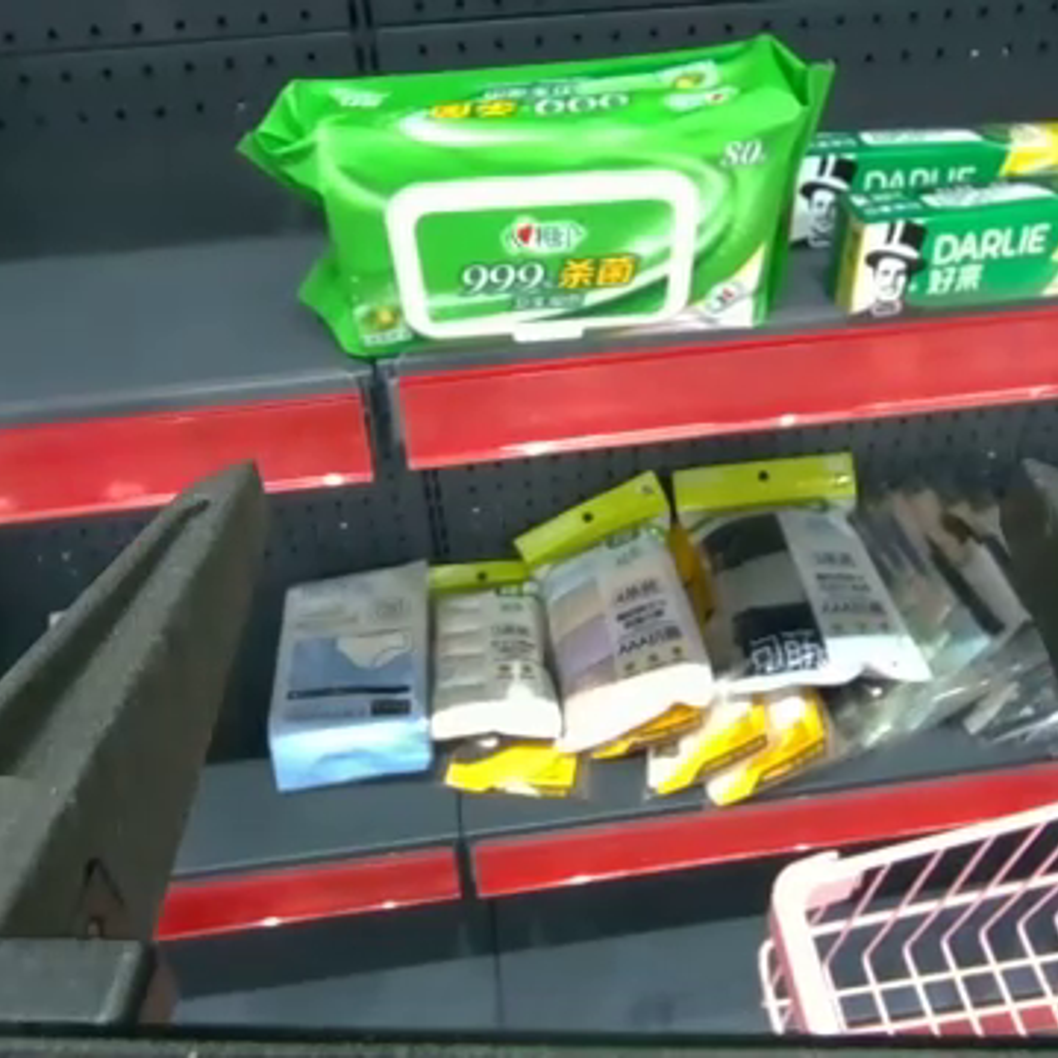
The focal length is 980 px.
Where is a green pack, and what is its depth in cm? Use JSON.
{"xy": [553, 195], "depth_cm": 35.2}
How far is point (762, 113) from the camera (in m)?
0.346
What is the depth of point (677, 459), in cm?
85.4
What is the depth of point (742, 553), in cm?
78.9
